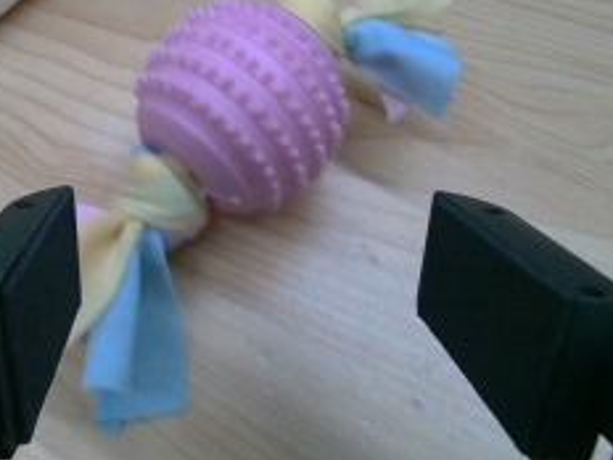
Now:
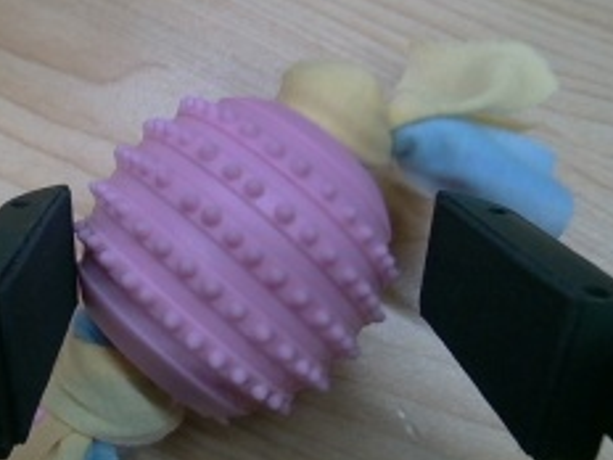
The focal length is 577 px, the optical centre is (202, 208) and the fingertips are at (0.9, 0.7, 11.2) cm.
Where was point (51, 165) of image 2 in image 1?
[110, 91]
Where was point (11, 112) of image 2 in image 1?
[82, 58]
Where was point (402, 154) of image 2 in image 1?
[351, 45]
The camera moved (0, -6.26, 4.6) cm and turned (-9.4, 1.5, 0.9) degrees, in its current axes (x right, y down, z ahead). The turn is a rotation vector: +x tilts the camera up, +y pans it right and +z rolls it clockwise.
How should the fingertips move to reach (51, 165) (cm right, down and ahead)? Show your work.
Match in image 1: (110, 91)
Lens distortion: small
Without the rotation = (110, 91) rotated by (9.4, -1.5, -0.9) degrees = (87, -11)
Shift in y = -11 - 165 = -176 px
Pixels from centre = -11 - 208 = -219 px
Depth = (focal length × move down - pixels from centre × move ahead) / shift = (577 × (-6.26) - (-219) × 4.6) / (-176) = (-3612.02 - (-1007.4)) / (-176) = -2604.62 / (-176) = 14.8 cm
Right of the camera = (x - centre x) × depth / focal length = (51 - 202) × 14.8 / 577 = -3.9 cm
Down from the camera = (y - centre y) × depth / focal length = (165 - 208) × 14.8 / 577 = -1.1 cm
Offset = (right, down, depth) - fingertips = (-3.9, -1.1, 14.8) - (0.9, 0.7, 11.2) = (-4.8, -1.8, 3.6) cm
If I closed now, would that point be between the fingertips? no
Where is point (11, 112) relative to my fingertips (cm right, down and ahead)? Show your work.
Match in image 1: (82, 58)
Lens distortion: small
Without the rotation = (82, 58) rotated by (9.4, -1.5, -0.9) degrees = (55, -48)
Shift in y = -48 - 112 = -160 px
Pixels from centre = -48 - 208 = -256 px
Depth = (focal length × move down - pixels from centre × move ahead) / shift = (577 × (-6.26) - (-256) × 4.6) / (-160) = (-3612.02 - (-1177.6)) / (-160) = -2434.42 / (-160) = 15.2 cm
Right of the camera = (x - centre x) × depth / focal length = (11 - 202) × 15.2 / 577 = -5.0 cm
Down from the camera = (y - centre y) × depth / focal length = (112 - 208) × 15.2 / 577 = -2.5 cm
Offset = (right, down, depth) - fingertips = (-5.0, -2.5, 15.2) - (0.9, 0.7, 11.2) = (-5.9, -3.2, 4.0) cm
If I closed now, would that point be between the fingertips? no
